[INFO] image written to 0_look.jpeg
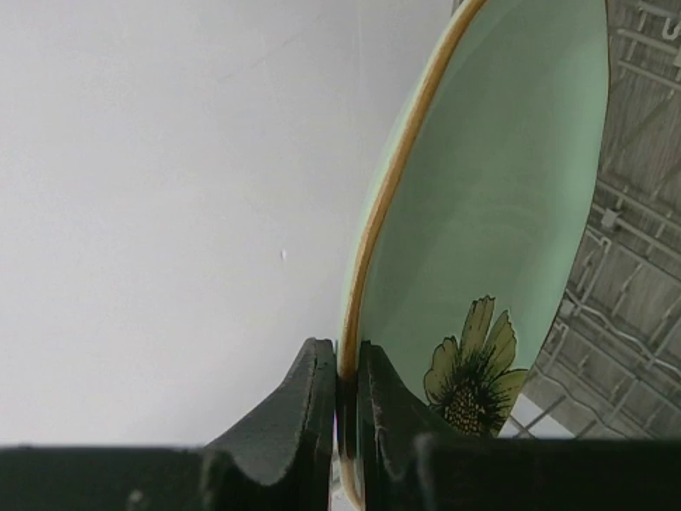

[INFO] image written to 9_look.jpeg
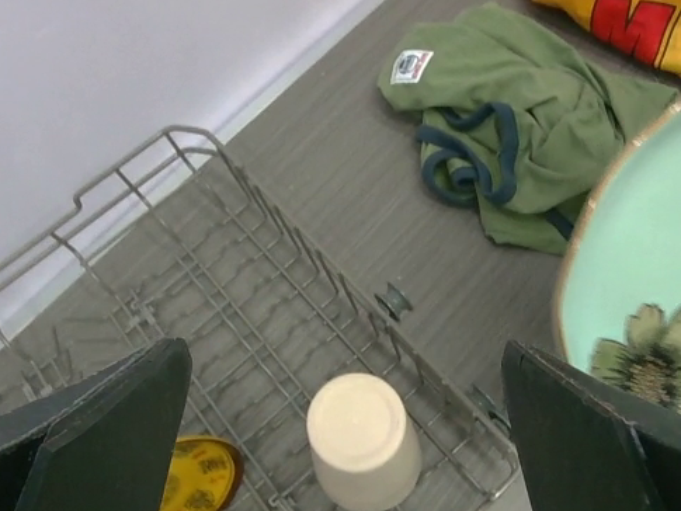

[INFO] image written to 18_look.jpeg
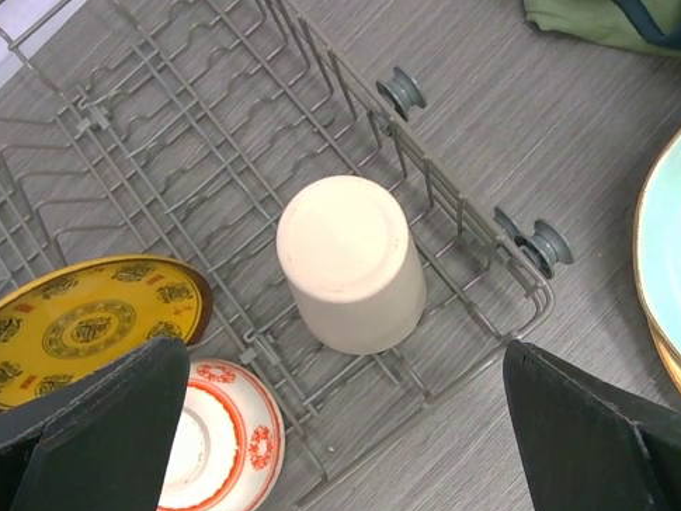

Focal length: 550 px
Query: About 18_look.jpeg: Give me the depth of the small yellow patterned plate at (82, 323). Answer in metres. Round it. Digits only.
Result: 0.33
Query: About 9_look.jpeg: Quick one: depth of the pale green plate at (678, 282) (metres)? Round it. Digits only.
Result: 0.29
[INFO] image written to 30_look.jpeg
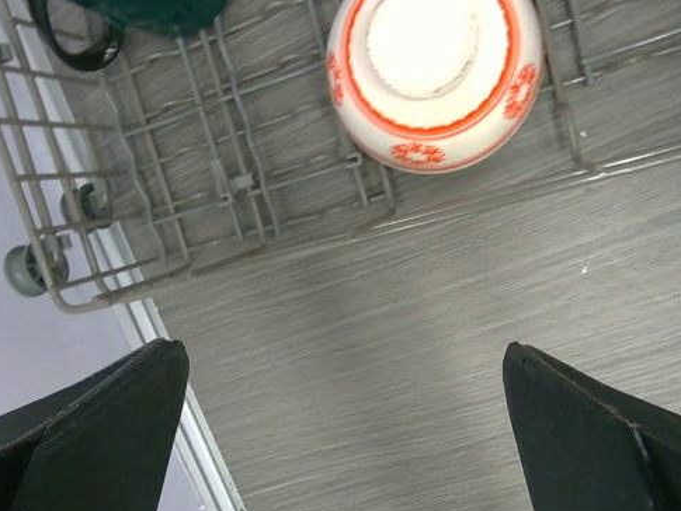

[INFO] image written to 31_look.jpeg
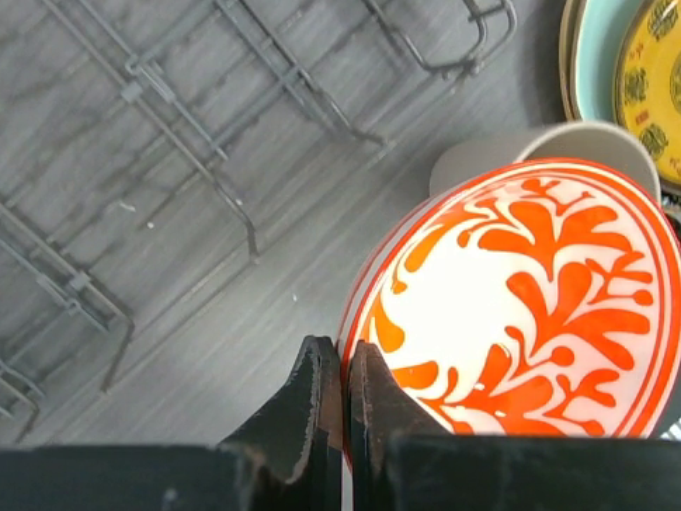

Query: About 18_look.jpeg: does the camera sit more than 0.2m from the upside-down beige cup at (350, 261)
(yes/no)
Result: yes
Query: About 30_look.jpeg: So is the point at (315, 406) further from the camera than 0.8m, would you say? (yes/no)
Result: no
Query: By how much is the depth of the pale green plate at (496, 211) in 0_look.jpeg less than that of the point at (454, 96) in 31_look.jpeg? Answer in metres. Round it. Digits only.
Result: 0.15
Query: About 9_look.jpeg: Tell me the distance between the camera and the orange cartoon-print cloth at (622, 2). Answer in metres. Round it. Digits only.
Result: 0.55
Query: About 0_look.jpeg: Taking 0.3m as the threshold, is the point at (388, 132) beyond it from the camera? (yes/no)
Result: yes
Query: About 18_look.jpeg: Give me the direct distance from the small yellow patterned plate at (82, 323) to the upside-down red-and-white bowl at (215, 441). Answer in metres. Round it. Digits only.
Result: 0.11
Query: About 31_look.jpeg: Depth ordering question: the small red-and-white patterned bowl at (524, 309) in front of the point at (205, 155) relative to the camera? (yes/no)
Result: yes
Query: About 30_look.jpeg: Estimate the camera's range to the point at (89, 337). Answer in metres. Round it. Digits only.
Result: 0.40
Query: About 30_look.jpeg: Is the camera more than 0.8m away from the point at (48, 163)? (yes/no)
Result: no
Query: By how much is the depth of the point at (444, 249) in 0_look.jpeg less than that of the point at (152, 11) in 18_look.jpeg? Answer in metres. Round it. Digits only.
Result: 0.28
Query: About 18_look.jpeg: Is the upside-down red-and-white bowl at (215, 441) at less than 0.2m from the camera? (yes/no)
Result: no
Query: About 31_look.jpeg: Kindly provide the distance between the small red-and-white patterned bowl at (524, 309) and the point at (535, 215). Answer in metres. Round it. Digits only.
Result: 0.04
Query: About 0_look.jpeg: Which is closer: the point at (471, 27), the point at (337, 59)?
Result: point at (471, 27)
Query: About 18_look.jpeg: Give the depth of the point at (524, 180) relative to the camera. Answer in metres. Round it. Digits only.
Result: 0.38
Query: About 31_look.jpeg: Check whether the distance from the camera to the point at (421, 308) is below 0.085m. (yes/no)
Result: no
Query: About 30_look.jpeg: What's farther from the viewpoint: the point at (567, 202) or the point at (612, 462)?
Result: point at (567, 202)
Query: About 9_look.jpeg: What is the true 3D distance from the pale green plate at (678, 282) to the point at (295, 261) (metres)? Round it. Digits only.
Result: 0.34
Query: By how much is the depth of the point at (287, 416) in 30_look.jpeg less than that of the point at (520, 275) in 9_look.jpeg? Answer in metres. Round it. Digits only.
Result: 0.13
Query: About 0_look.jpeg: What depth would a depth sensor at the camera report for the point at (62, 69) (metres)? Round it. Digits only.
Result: 0.24
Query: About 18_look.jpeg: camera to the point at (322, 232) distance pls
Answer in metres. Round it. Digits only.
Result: 0.25
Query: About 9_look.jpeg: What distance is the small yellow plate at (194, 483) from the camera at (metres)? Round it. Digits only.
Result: 0.42
